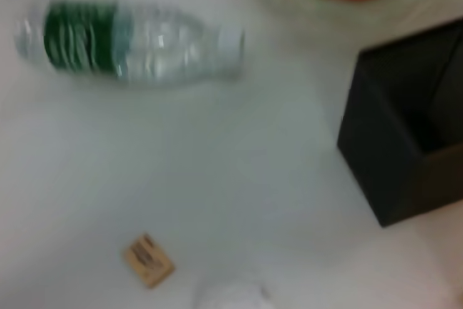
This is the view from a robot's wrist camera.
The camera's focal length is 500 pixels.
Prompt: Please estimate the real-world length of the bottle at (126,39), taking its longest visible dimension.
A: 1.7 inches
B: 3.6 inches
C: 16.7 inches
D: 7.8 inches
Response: D

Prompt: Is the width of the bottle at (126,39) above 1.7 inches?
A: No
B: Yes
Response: B

